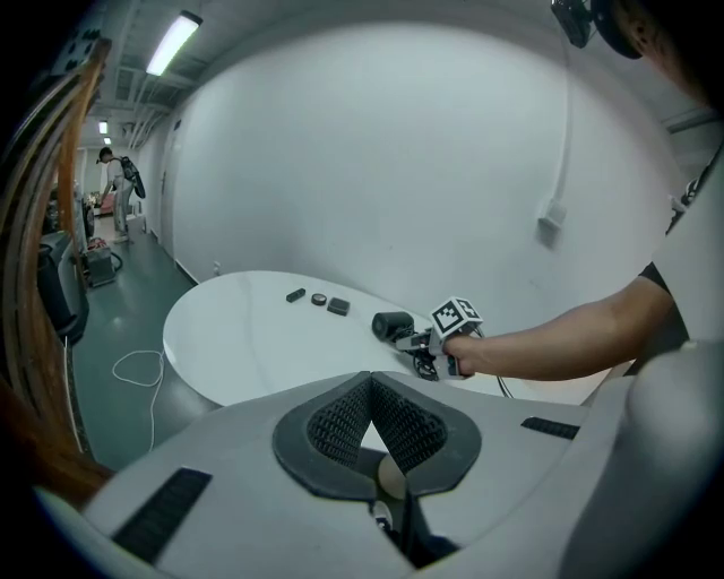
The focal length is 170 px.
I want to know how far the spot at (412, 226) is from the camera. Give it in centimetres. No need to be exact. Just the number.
61
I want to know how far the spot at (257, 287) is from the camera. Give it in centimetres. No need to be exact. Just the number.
51
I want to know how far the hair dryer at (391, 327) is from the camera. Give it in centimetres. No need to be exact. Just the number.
45
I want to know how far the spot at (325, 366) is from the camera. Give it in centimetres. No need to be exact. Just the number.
35
